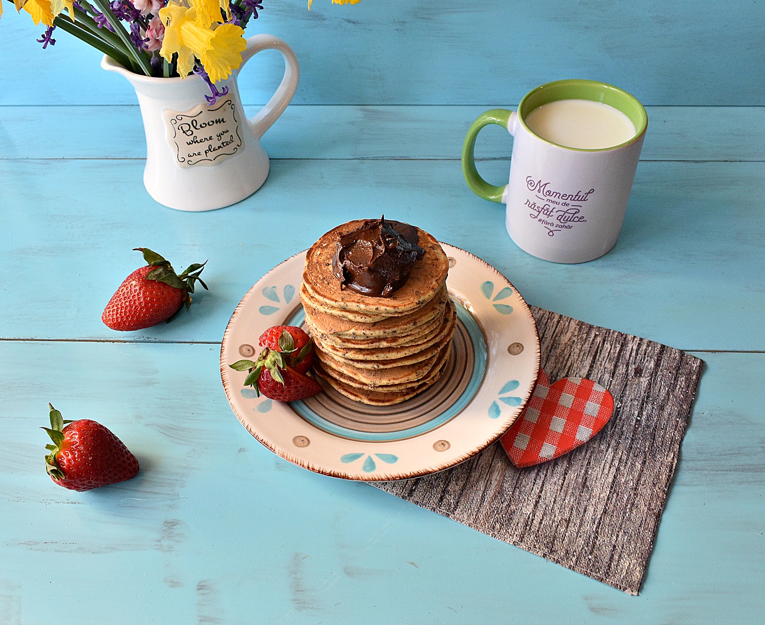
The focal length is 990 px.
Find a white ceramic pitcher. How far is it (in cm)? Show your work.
Pixel: (206, 134)
Edge pixels: (148, 192), (290, 48)
Span in pixels = √((290 - 148)² + (192 - 48)²) = 202 px
Physical span ≈ 14.6 cm
Depth = focal length · physical span / span in pixels = 990 · 14.6 / 202 = 71.6 cm
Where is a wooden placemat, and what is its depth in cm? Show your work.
Pixel: (595, 475)
Edge pixels: (506, 541), (684, 353)
Span in pixels = √((684 - 506)² + (541 - 353)²) = 259 px
Physical span ≈ 15.0 cm
Depth = focal length · physical span / span in pixels = 990 · 15.0 / 259 = 57.3 cm
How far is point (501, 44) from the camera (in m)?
0.786
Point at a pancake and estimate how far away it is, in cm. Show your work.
Pixel: (372, 305)
Edge pixels: (303, 275), (445, 279)
Span in pixels = √((445 - 303)² + (279 - 275)²) = 142 px
Physical span ≈ 8.1 cm
Depth = focal length · physical span / span in pixels = 990 · 8.1 / 142 = 56.5 cm
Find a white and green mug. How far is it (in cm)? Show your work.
Pixel: (562, 176)
Edge pixels: (552, 260), (573, 80)
Span in pixels = √((573 - 552)² + (260 - 80)²) = 181 px
Physical span ≈ 12.1 cm
Depth = focal length · physical span / span in pixels = 990 · 12.1 / 181 = 66.2 cm
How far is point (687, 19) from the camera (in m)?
0.757
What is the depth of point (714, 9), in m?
0.751
